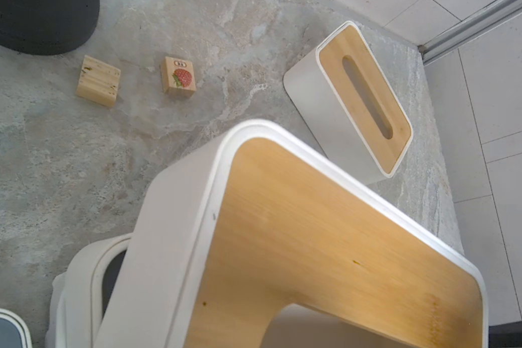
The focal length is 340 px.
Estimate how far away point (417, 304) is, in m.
0.14
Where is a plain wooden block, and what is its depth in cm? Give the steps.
Pixel: (99, 82)
Opposite edges: (94, 101), (104, 62)
Size in the image = √((104 − 94)² + (101 − 62)²) = 40 px
Physical size ≈ 3.2 cm
Distance = focal length × physical size / size in the image = 340 × 3.2 / 40 = 27.2 cm
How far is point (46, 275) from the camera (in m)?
0.24
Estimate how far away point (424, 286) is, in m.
0.15
